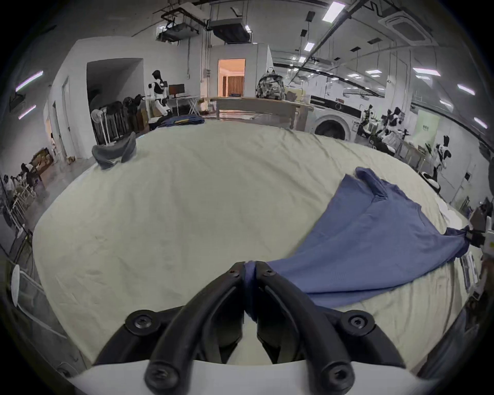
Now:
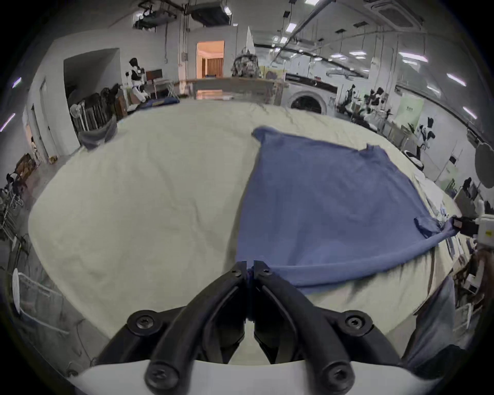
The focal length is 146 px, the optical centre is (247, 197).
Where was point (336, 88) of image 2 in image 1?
[359, 112]
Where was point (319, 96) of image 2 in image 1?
[344, 120]
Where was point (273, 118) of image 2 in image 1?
[306, 147]
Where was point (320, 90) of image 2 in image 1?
[345, 114]
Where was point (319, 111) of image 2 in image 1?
[342, 136]
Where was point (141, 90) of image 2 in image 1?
[163, 104]
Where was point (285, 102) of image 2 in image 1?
[309, 127]
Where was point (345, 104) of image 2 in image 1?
[363, 125]
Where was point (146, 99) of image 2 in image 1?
[168, 112]
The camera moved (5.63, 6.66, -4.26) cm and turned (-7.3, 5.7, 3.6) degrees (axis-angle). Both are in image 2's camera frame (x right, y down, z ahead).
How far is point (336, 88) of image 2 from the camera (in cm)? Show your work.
In image 1: (359, 112)
Lens distortion: too large to triangulate
Depth by eye ≈ 105.3 cm
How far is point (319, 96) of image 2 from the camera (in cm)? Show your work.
In image 1: (344, 120)
Lens distortion: too large to triangulate
Depth by eye ≈ 114.7 cm
